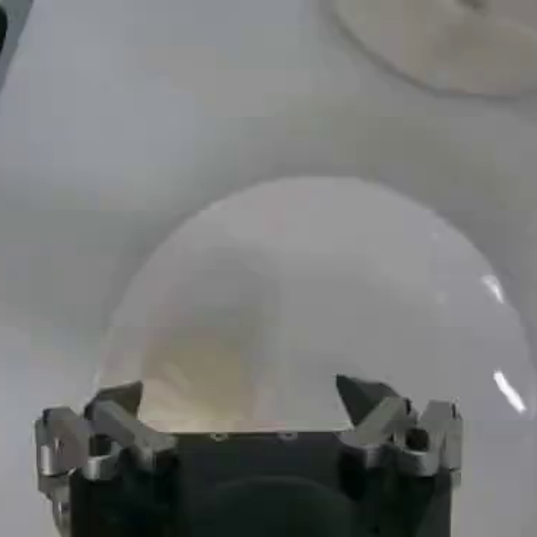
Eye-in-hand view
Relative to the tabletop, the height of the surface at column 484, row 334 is 1.6 cm.
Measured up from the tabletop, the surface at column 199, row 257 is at 1.8 cm.
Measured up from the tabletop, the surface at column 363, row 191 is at 2.6 cm.
